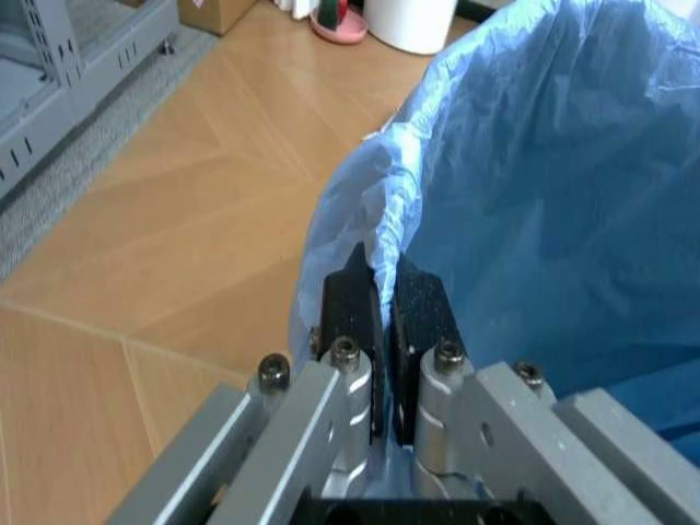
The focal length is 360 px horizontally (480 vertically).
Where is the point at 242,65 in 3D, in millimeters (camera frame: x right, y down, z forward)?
(-306, -437, 1033)

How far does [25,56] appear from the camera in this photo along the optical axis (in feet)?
2.136

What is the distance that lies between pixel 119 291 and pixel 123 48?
19.28 inches

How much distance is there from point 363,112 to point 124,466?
83.8cm

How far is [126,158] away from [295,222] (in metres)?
0.366

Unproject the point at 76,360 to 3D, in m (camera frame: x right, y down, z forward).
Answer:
(-0.374, 0.100, 0.484)

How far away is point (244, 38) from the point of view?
3.694 feet

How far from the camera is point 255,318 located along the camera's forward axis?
575 millimetres

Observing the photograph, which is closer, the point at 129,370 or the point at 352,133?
the point at 129,370

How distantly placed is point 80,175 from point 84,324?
10.71 inches

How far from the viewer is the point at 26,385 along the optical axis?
1.493ft

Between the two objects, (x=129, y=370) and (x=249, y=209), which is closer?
(x=129, y=370)

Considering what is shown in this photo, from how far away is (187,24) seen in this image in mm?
1075

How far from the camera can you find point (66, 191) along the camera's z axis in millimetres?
641

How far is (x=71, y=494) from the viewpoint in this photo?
0.403 meters

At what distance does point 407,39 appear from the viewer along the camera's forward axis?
1.286 metres

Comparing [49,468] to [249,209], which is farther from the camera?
[249,209]

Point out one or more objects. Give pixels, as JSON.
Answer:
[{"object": "bin", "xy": [536, 209]}]
